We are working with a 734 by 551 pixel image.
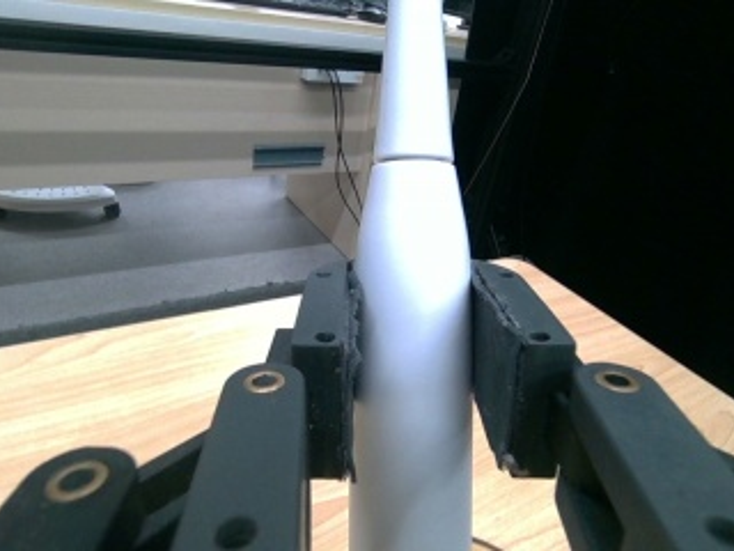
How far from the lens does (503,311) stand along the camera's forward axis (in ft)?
0.28

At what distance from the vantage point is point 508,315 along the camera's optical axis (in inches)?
3.33

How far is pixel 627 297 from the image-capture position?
1.09 metres

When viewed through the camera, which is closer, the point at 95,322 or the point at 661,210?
the point at 661,210

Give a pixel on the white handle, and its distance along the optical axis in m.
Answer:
(416, 345), 0.093 m

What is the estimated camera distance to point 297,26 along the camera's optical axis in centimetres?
113.6

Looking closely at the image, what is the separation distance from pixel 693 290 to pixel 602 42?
0.55 metres

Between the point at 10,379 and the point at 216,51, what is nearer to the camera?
the point at 10,379

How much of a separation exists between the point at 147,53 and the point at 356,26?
0.60m

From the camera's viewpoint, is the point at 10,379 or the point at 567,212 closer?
the point at 10,379

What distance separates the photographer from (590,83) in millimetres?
1103

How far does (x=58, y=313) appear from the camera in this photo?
3.900 feet

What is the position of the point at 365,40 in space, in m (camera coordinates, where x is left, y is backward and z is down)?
(0.003, -1.138, -0.541)

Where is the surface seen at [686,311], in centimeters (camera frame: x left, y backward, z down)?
(-62.6, -98.0, 7.0)

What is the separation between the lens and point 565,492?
0.07 meters

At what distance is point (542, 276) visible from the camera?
1.695 ft

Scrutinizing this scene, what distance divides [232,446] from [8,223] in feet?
5.98

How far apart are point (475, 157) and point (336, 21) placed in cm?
49.0
